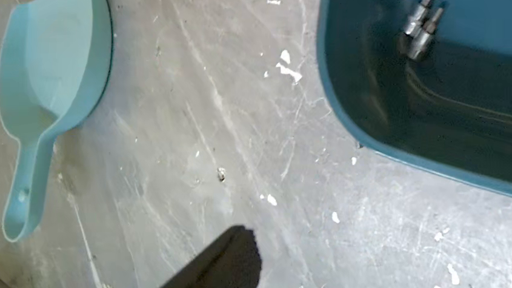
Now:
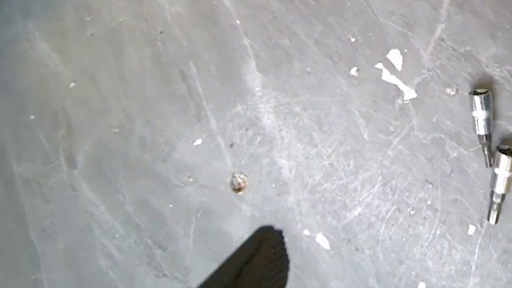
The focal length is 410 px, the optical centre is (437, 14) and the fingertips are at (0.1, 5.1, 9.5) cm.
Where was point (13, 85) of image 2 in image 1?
[111, 151]
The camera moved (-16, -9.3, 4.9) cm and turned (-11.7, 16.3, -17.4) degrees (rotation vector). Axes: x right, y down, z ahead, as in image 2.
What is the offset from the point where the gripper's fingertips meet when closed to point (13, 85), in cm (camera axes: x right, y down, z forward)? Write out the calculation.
Match in image 1: (111, 151)
Lens distortion: small
With the camera's turn undone = (111, 151) rotated by (11.7, -16.3, 17.4) degrees = (-154, -61)
Shift in x = -154 - 13 = -167 px
Pixels from centre = -154 - 437 = -591 px
Depth = (focal length × move right - pixels from centre × move ahead) / shift = (410 × (-16) - (-591) × 4.9) / (-167) = (-6560 - (-2895.9)) / (-167) = -3664.1 / (-167) = 21.9 cm
Right of the camera ≈ -22.8 cm
Down from the camera ≈ 3.6 cm
Offset = (right, down, depth) - fingertips = (-22.8, 3.6, 21.9) - (0.1, 5.1, 9.5) = (-22.9, -1.5, 12.4) cm
If I closed now, would that point be between the fingertips? no
